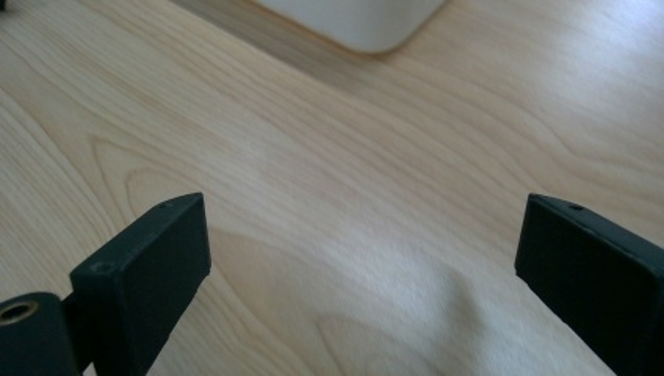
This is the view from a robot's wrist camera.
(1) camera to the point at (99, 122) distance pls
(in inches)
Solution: 6.2 in
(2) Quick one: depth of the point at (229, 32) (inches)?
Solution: 7.5 in
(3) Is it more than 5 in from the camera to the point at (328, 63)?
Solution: yes
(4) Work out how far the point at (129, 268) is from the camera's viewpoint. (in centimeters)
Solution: 6.0 cm
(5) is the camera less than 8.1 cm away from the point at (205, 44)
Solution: no
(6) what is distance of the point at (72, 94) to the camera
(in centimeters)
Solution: 16.8 cm
